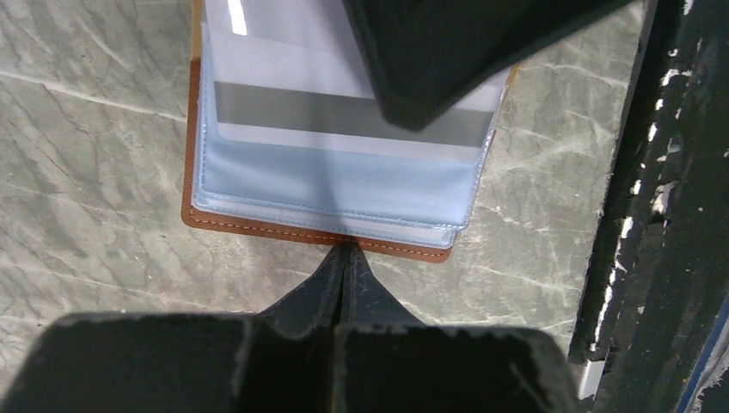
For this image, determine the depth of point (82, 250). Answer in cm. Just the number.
14.4
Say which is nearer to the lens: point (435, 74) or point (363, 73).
point (435, 74)
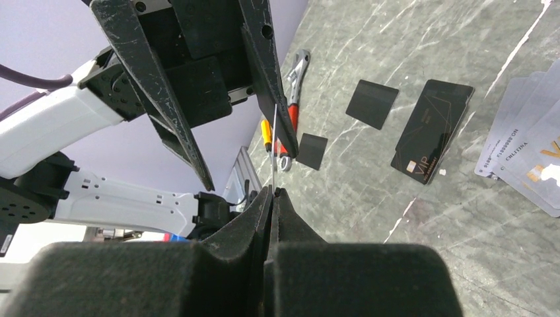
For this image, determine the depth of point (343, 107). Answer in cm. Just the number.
44.0
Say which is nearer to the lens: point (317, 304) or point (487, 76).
point (317, 304)
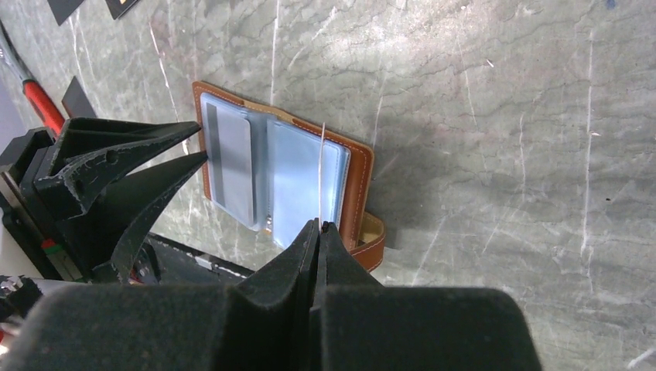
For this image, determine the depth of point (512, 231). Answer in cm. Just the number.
15.7
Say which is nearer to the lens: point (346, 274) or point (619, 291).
point (346, 274)
